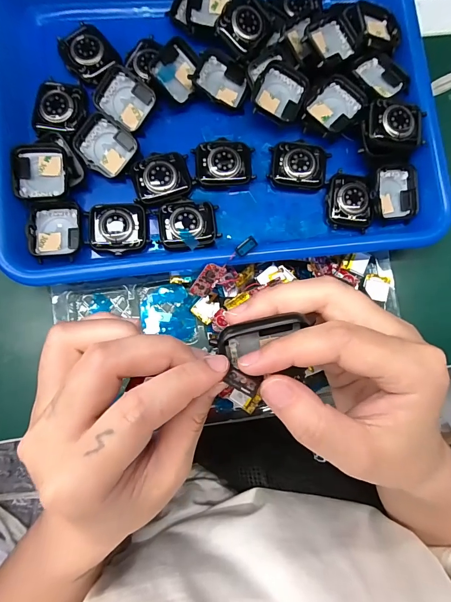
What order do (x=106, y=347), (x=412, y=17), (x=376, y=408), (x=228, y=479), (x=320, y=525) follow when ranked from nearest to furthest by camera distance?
1. (x=106, y=347)
2. (x=376, y=408)
3. (x=320, y=525)
4. (x=412, y=17)
5. (x=228, y=479)

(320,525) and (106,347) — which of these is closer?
(106,347)

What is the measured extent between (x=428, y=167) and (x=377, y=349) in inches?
7.80

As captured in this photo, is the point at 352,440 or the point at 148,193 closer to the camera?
the point at 352,440

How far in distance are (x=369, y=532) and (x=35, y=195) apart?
353 millimetres

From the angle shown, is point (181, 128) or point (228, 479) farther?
point (228, 479)

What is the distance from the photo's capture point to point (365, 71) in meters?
0.27

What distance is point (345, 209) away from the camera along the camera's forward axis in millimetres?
262

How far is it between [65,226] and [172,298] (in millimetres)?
95

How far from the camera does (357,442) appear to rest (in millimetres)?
144

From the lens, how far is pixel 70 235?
9.88 inches

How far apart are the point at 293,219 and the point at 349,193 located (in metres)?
0.05

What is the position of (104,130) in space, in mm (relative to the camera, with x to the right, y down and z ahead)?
(-92, -129, 258)

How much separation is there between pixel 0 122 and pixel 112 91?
83 mm

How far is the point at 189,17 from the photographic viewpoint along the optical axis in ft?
0.87

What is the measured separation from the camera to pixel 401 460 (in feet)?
0.50

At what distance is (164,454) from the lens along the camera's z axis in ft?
0.49

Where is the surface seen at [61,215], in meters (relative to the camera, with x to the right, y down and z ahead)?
(-0.123, -0.064, 0.256)

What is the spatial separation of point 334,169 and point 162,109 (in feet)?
0.47

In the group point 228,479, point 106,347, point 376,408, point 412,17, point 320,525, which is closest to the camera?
point 106,347

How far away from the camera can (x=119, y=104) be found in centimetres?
26.5

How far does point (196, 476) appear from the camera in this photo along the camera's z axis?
1.202 ft

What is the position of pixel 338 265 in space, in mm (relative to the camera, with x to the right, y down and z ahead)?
(90, -28, 271)
